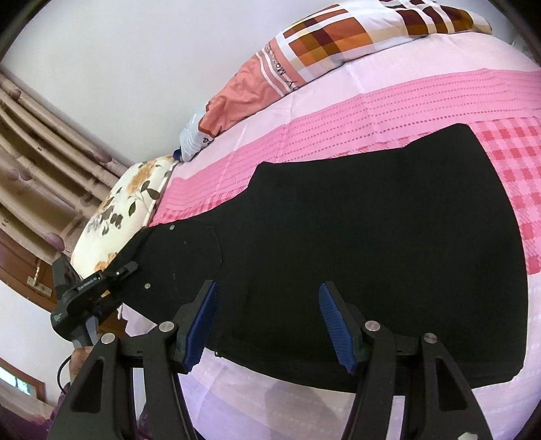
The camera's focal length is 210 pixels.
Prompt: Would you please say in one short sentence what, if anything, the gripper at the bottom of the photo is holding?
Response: The gripper at the bottom appears open over the black fabric and does not seem to be holding anything.

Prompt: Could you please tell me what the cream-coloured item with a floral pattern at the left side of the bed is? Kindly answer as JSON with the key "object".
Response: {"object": "pillow"}

Prompt: What's the depth to the black pants at (373, 244)? A rough figure will do. Reply in plain English.
Response: Measured from the camera, the black pants at (373, 244) are 15 cm away.

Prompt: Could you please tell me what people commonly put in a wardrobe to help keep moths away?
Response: Cedar blocks or lavender sachets.

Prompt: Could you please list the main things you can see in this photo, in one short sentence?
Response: I can see a black garment on a bed with a pink and white cover, a rolled patterned blanket, a floral pillow, a beige curtain and dark gripper parts.

Prompt: Calculate the distance from the point at (234, 384) to the point at (186, 323). A rough figure will do. Reply in plain English.
Response: The direct distance between the point at (234, 384) and the point at (186, 323) works out to 14 cm.

Prompt: what is distance of the pink bedspread at (390, 110) to the camera
A rough figure will do. Reply in plain English.
Response: From the viewpoint of this photo, the pink bedspread at (390, 110) is 21 cm away.

